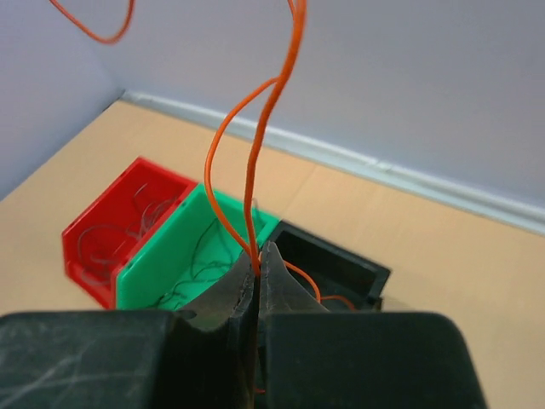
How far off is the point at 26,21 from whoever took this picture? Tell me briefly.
It's roughly 0.598 m from the lens.

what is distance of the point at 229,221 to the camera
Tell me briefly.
I'd say 0.418 m.

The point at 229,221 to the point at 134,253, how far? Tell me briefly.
Looks like 0.115 m.

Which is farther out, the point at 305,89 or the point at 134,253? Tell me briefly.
My answer is the point at 305,89.

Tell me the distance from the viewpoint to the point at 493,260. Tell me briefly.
The camera is 0.360 m from the point at 493,260.

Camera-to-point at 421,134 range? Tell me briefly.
0.393 m, roughly.

